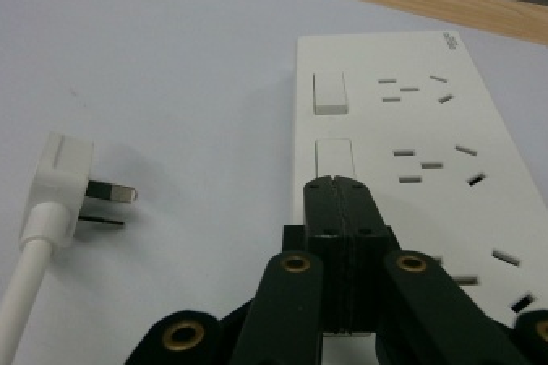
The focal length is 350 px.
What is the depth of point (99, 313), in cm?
12.6
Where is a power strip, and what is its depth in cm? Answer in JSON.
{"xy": [446, 151], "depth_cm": 13.2}
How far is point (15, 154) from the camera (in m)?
0.18
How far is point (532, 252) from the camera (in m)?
0.11
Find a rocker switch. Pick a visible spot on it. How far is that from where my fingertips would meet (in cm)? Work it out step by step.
Where the fingertips would meet: pixel (330, 205), depth ≈ 11.2 cm
Rocker switch: pixel (336, 158), depth ≈ 13.3 cm
Forward = object depth - fingertip depth = 13.3 - 11.2 = 2.1 cm
Right of the fingertips ≈ 0.4 cm
Down from the fingertips ≈ -1.6 cm
Distance = √(forward² + right² + down²) = √(2.1² + 0.4² + (-1.6)²) = 2.7 cm
